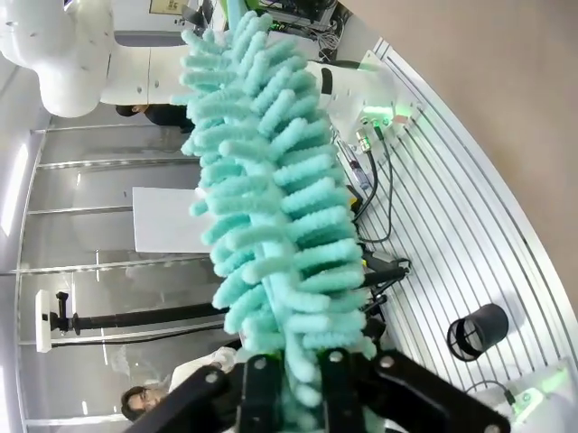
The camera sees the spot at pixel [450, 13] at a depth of 0.38 metres.
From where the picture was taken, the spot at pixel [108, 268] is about 2.61 metres away.
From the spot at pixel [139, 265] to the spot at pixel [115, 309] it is 0.48 metres.
